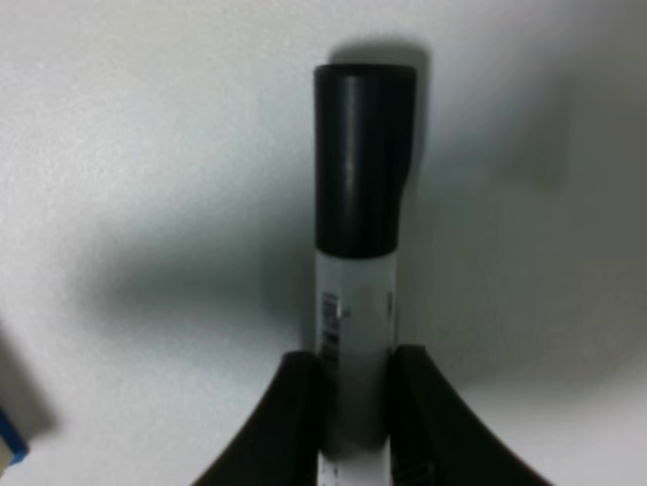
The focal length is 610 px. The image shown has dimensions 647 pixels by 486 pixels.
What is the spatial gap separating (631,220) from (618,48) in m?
0.03

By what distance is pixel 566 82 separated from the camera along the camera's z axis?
0.10 metres

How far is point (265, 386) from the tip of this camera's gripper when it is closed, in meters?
0.02

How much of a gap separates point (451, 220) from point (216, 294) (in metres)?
0.05

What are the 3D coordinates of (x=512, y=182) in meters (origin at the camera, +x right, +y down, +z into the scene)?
(0.033, -0.012, 0.111)

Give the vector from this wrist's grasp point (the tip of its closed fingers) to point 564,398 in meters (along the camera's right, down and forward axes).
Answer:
(0.045, 0.001, 0.004)

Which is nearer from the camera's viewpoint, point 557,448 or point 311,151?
point 311,151

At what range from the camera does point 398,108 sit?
0.313ft

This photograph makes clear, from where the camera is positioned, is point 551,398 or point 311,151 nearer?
point 311,151

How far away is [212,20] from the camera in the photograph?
9.9 centimetres

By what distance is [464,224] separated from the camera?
11.3 centimetres

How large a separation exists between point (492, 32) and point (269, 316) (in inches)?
2.53

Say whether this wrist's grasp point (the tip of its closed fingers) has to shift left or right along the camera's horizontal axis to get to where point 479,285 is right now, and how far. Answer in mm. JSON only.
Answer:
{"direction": "right", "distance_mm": 25}

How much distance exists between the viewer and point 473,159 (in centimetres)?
10.9

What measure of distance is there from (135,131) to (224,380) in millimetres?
51

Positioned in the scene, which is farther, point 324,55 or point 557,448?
point 557,448

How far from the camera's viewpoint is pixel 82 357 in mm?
121

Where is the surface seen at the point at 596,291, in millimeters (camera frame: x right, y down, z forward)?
(52, 9, 119)

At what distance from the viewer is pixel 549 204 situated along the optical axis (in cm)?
11.3

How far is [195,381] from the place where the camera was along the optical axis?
12.4cm

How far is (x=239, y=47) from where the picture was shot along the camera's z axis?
0.10m

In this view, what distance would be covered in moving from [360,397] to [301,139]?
4.7 cm

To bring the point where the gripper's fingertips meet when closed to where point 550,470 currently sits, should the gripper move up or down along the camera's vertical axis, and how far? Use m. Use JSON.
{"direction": "down", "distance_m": 0.018}

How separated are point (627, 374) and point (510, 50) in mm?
70

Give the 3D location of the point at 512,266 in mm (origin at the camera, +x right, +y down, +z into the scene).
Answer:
(35, 4, 117)
